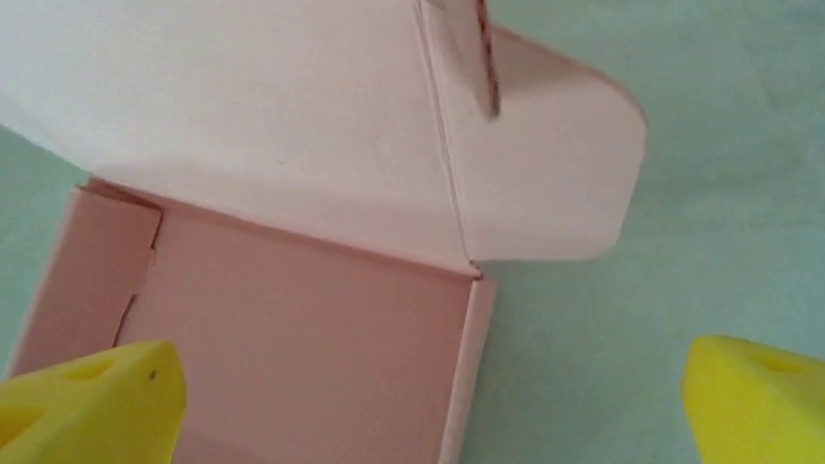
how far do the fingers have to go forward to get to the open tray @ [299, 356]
91 millimeters
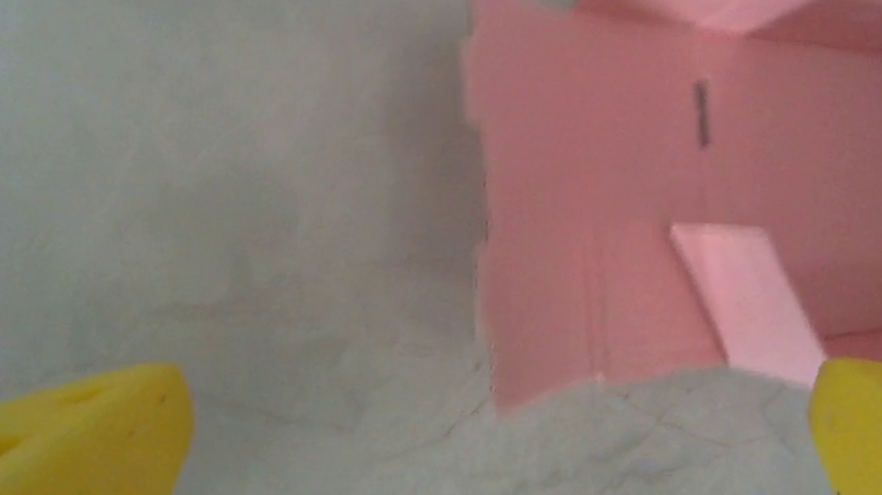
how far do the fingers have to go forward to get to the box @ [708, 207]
87 millimeters
